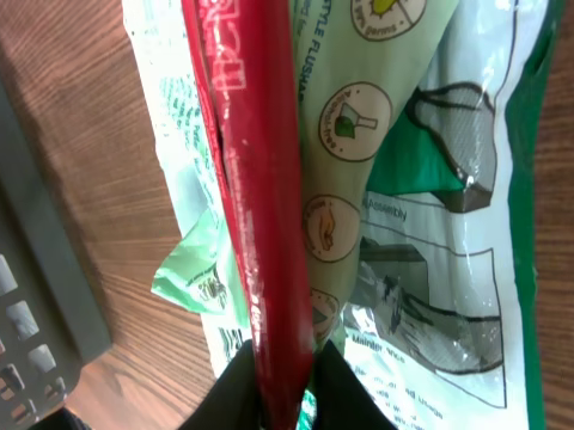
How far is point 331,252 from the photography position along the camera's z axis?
0.08 meters

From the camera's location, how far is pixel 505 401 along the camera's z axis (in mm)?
87

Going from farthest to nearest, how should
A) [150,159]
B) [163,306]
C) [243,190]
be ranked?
[163,306], [150,159], [243,190]

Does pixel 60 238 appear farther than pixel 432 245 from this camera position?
Yes

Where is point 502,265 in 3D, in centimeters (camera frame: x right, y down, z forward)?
(4.4, 1.0, 7.7)

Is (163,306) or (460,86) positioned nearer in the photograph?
(460,86)

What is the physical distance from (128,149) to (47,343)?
7.21 inches

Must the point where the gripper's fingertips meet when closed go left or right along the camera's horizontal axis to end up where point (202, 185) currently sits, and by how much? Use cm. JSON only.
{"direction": "left", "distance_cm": 2.9}

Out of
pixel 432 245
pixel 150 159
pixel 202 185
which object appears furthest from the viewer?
pixel 150 159

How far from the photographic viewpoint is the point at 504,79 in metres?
0.07

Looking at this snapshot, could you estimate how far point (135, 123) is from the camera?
0.18 meters

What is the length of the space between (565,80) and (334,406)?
7.5 centimetres

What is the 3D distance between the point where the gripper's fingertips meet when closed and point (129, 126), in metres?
0.14

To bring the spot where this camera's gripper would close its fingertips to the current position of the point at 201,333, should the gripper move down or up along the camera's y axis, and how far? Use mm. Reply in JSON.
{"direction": "down", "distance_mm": 32}

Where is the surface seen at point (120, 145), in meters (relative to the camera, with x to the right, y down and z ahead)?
(-0.085, -0.036, 0.197)

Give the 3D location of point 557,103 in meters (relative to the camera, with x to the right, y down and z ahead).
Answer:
(0.054, -0.022, 0.077)

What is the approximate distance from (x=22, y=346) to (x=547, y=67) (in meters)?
0.33

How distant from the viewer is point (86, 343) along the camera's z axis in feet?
1.01

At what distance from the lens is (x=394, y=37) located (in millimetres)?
69

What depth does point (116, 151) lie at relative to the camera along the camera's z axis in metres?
0.20

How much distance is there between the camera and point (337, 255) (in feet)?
0.26

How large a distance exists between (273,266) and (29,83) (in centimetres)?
25.6

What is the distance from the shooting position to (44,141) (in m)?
0.26

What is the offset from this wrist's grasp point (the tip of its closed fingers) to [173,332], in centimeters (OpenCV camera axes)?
(-7.0, 3.9, 14.6)

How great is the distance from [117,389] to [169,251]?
0.26 m

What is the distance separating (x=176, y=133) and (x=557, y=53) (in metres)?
0.11
